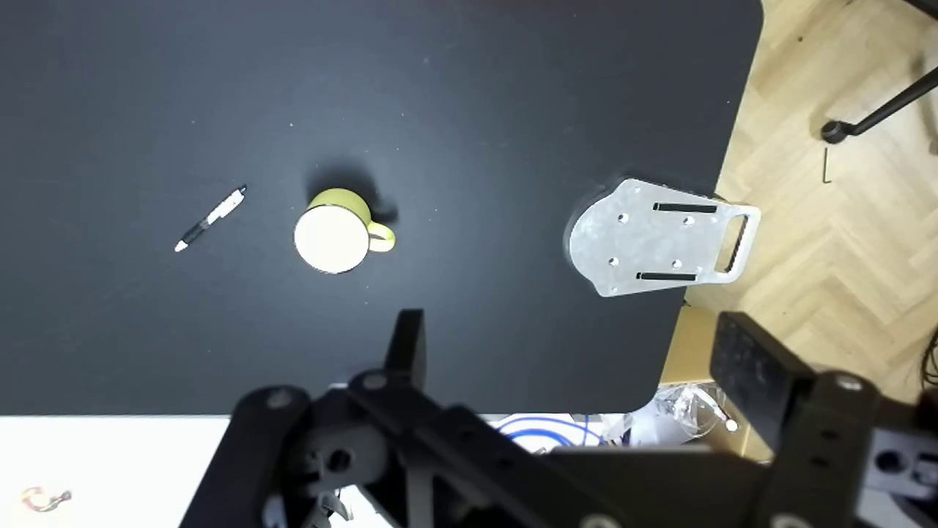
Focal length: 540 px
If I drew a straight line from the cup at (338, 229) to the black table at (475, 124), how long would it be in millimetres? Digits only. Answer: 229
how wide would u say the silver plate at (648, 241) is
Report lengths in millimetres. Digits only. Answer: 166
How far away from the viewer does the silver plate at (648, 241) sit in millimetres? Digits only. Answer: 799
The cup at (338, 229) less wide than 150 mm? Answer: Yes
